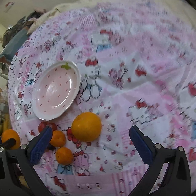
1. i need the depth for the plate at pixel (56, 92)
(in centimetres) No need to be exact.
~27 centimetres.
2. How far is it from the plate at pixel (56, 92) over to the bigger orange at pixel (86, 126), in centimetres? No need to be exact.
~17 centimetres.
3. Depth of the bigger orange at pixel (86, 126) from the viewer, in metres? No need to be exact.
~0.16 metres.
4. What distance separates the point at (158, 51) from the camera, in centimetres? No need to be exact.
~19 centimetres.
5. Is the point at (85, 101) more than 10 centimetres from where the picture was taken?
Yes.
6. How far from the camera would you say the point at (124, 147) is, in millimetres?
~156 millimetres.
